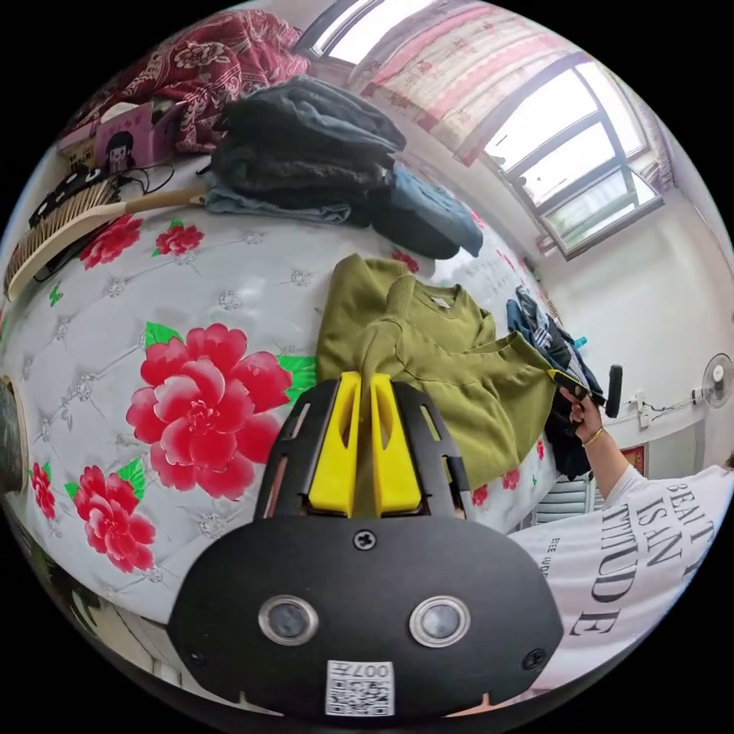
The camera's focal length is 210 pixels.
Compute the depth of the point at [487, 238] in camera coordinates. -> 140.6 cm.
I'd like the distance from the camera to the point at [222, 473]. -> 23.5 cm.
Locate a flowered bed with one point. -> [229, 290]
